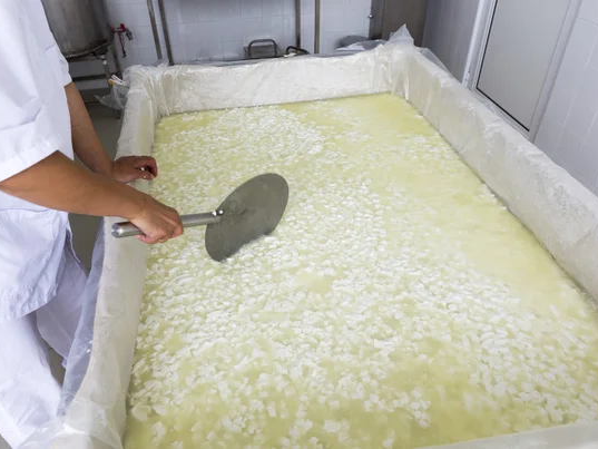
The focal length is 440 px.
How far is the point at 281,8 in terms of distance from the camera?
3.59 meters

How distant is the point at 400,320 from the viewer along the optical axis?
1.03 meters

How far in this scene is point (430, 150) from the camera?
1651 mm

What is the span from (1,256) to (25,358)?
0.89 ft

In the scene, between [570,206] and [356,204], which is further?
[356,204]

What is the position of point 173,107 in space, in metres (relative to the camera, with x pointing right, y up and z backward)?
(-0.56, 0.52, -1.95)

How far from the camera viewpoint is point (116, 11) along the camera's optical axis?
3367mm

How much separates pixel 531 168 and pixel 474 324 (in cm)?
51

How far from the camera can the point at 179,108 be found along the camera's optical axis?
6.44ft

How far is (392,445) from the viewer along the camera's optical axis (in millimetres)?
809

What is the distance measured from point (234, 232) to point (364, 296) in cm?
38

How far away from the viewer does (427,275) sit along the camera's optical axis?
1.14m

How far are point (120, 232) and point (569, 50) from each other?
2.34m

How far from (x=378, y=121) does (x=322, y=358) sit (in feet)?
3.90

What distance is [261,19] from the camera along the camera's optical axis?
360 centimetres

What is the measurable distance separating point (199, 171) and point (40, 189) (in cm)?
93

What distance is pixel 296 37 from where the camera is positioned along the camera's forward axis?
3.65 meters

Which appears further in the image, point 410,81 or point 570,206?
point 410,81

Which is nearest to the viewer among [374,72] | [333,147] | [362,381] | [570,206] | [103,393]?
[103,393]

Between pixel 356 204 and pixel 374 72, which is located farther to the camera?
pixel 374 72

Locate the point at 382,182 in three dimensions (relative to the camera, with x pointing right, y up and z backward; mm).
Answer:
(279, 142, -1497)

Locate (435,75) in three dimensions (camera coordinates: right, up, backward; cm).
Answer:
(55, 60, -180)

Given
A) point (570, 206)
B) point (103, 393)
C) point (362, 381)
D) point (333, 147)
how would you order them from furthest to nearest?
point (333, 147) → point (570, 206) → point (362, 381) → point (103, 393)
